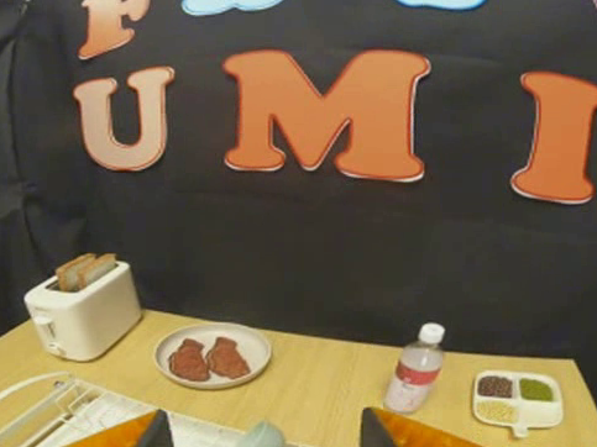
The range from the camera to pixel (328, 21) is sixty-five centimetres.
Along the camera's viewing axis, pixel (339, 257) is seventy-nine centimetres out.
A straight line from pixel (347, 294) to pixel (541, 32) would be seventy-one centimetres long.
Depth-wise, of pixel (376, 19) and pixel (347, 294), the nearer is pixel (376, 19).
Pixel (503, 178) lies at roughly sixty-five centimetres from the camera.
